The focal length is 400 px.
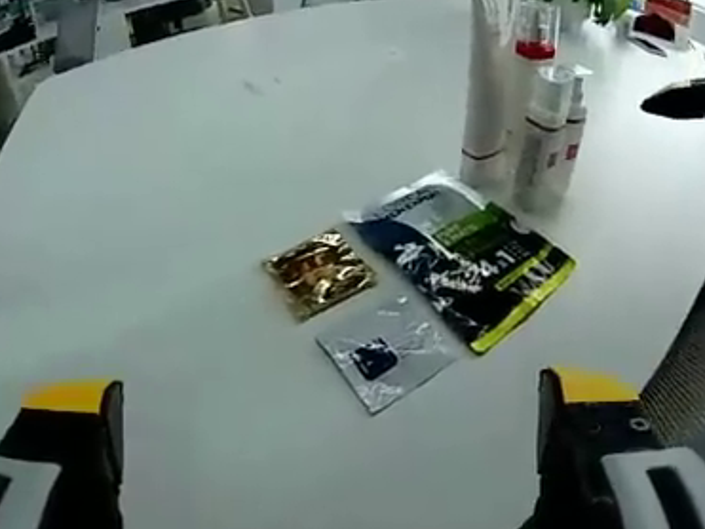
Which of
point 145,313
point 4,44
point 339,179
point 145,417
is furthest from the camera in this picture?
point 4,44

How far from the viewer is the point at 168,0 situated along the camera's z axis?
1.809 meters

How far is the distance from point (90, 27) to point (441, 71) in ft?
5.857

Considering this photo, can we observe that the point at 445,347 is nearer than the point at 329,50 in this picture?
Yes

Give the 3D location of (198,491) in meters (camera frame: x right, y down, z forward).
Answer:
(-0.077, 0.126, 0.180)

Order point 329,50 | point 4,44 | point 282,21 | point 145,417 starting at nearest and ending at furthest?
point 145,417 < point 329,50 < point 282,21 < point 4,44

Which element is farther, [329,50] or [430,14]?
[430,14]

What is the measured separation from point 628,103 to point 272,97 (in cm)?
58.1

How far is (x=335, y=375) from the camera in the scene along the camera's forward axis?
0.235 meters

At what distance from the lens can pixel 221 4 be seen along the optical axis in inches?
105.23

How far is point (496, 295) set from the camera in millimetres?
267

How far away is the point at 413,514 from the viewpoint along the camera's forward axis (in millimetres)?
175

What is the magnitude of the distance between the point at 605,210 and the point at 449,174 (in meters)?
0.163

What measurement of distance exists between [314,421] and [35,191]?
0.437 m

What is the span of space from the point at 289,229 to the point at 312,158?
11.0 centimetres

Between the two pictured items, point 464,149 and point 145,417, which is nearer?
point 145,417

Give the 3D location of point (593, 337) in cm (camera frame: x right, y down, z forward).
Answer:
(16.6, 5.7, 23.9)

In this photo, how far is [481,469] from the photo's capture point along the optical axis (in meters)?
0.189

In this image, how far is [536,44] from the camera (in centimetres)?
28.4

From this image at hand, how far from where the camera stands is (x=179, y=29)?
277.8 cm

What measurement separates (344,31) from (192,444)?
863 millimetres

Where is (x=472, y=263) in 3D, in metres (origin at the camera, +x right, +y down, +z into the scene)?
(0.088, 0.001, 0.287)

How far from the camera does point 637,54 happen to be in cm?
75.9
